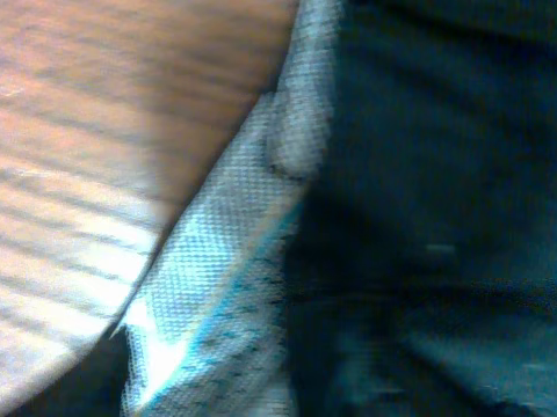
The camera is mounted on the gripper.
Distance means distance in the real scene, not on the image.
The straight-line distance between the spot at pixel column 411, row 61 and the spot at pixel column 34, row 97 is 4 in.
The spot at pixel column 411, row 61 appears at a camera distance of 4 in.
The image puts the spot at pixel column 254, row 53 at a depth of 4 in.
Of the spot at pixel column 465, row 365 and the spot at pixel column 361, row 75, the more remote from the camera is the spot at pixel column 465, row 365.
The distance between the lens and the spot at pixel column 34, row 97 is 4 in.
